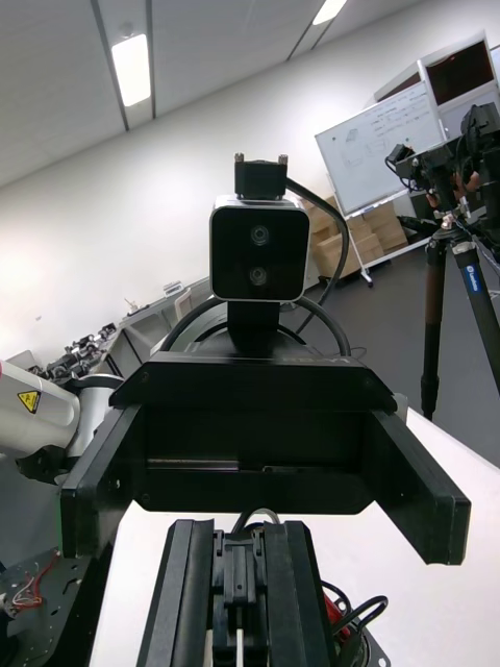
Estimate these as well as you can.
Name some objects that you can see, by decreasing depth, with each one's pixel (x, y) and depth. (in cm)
cardboard box: [382, 220], 470.0 cm
cardboard box: [327, 253], 464.9 cm
fluorescent ceiling light: [329, 9], 420.9 cm
whiteboard: [354, 151], 415.8 cm
fluorescent ceiling light: [131, 55], 346.9 cm
black tripod: [464, 248], 88.1 cm

